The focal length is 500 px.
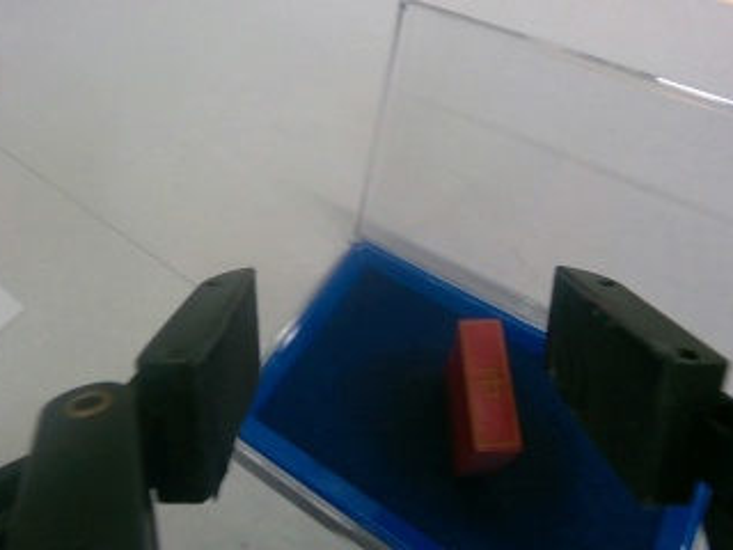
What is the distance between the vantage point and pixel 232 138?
24.2 cm

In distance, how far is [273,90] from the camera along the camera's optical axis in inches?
10.20

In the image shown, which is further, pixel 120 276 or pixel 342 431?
pixel 120 276

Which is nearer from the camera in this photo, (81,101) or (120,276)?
(120,276)

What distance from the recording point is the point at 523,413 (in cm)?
15.6

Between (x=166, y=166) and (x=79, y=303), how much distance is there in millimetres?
76

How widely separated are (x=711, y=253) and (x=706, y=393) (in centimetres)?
16.1

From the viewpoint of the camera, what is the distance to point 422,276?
7.04 inches

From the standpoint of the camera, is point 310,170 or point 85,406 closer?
point 85,406

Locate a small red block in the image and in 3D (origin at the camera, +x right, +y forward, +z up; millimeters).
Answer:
[482, 397], at (28, 123, -30)

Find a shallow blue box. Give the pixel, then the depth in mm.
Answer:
(367, 379), 163 mm

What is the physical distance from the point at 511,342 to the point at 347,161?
0.11m

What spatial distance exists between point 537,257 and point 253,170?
0.13 meters

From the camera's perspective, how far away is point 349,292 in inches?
7.07

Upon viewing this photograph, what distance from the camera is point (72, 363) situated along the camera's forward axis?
18.6 centimetres

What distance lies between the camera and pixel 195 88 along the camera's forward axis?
26.3cm

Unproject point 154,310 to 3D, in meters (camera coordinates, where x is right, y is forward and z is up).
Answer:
(-0.084, 0.197, -0.014)

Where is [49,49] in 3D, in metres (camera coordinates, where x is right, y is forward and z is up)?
(-0.186, 0.286, 0.132)

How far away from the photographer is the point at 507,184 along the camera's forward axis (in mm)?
220
